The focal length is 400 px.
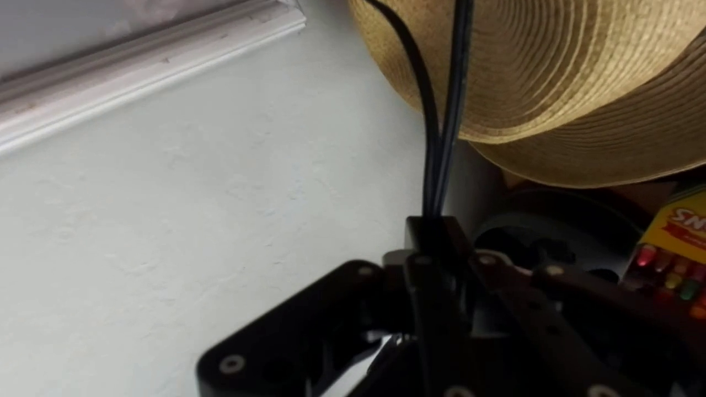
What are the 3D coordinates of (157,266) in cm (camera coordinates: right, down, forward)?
(-12.7, 4.2, 26.1)

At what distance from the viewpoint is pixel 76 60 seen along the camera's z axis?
0.224 meters

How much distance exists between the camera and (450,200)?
0.415m

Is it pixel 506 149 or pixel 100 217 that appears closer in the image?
pixel 100 217

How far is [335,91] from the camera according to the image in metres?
0.327

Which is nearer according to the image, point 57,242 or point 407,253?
point 407,253

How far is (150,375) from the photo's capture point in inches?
10.39

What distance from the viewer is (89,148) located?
0.235m

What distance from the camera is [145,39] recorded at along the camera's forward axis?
0.243 metres

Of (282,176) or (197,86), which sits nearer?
(197,86)

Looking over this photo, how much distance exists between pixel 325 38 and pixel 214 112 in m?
0.108

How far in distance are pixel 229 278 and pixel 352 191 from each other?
12.0cm

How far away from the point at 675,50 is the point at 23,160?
308 millimetres

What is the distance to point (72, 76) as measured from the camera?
0.219m

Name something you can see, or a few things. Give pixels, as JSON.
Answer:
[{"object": "doubled cord", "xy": [454, 77]}]

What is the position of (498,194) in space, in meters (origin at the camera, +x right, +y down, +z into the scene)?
(0.160, -0.007, 0.452)

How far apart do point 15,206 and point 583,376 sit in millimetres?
268

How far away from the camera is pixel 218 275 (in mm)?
284
